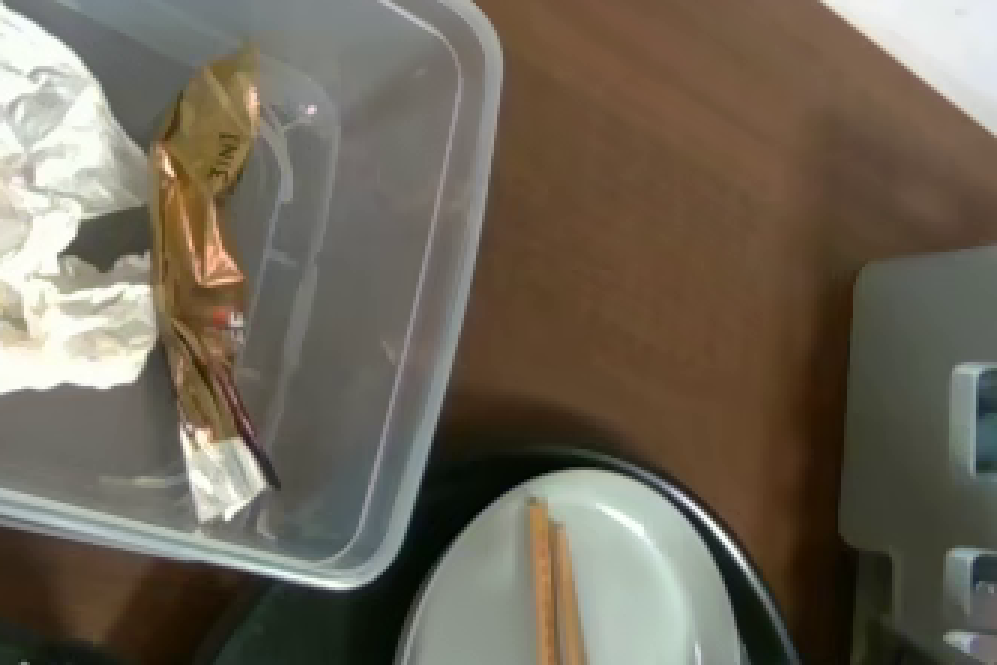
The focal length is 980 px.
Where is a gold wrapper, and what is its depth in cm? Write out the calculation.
Pixel: (196, 160)
Edge pixels: (200, 69), (221, 515)
Apparent size = sqrt((221 - 200)^2 + (515 - 69)^2) = 446 px
Physical size ≈ 15.1 cm
Distance = focal length * physical size / apparent size = 980 * 15.1 / 446 = 33.2 cm
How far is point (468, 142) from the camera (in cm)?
30.5
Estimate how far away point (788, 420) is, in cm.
53.0
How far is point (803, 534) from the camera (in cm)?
52.3
